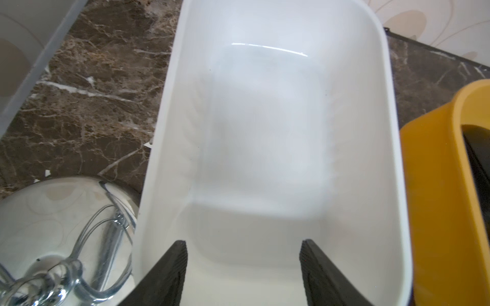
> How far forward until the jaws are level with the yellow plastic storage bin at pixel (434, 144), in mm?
66
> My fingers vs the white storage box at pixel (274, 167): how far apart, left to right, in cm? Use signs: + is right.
+3
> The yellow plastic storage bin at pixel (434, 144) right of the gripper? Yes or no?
yes
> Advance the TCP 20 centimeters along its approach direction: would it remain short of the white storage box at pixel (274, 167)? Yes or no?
no
